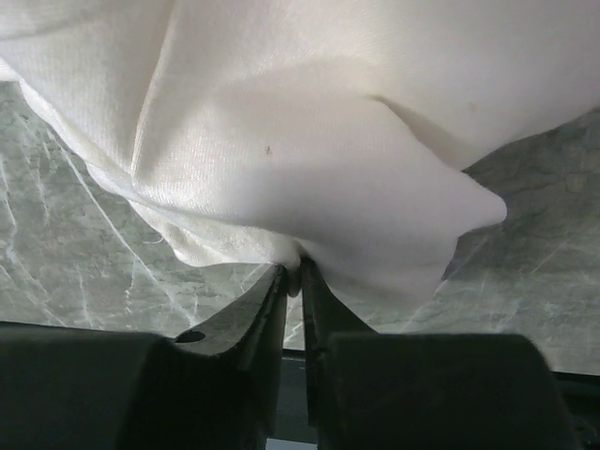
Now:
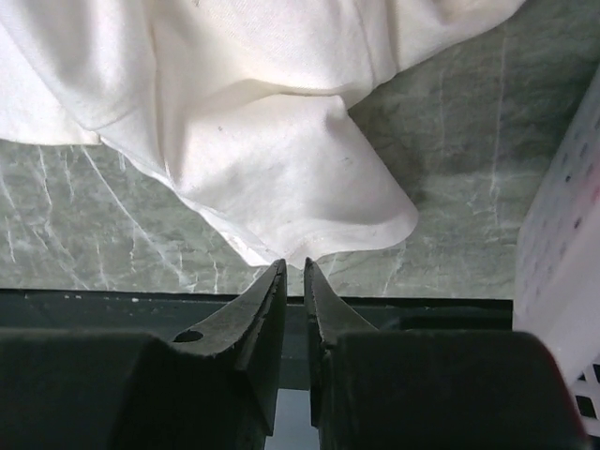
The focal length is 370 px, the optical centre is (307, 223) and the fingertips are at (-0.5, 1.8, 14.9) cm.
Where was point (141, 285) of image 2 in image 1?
[136, 327]
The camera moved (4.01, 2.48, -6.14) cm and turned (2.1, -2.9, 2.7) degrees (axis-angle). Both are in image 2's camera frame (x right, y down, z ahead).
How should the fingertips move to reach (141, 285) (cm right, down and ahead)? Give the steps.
In image 1: (136, 327)
Lens distortion: small
Without the rotation = (136, 327) rotated by (-2.1, 2.9, -2.7) degrees = (162, 347)
Shift in y = 347 - 285 = 62 px
Pixels from centre = 347 - 223 = 124 px
Depth = (focal length * move down - pixels from centre * move ahead) / shift = (370 * 2.48 - 124 * (-6.14)) / 62 = (917.6 - (-761.36)) / 62 = 1678.96 / 62 = 27.1 cm
Right of the camera: about -12.3 cm
Down from the camera: about 4.6 cm
From the fingertips = (right, down, depth) - fingertips = (-12.3, 4.6, 27.1) - (-0.5, 1.8, 14.9) = (-11.8, 2.8, 12.2) cm
Between the fingers? no
